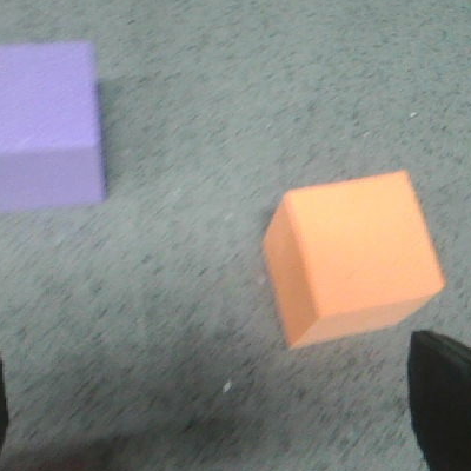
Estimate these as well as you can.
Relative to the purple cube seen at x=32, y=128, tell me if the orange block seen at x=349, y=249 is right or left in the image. right
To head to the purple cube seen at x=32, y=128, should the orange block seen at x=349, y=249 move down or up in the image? up
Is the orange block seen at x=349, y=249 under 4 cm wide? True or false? False.
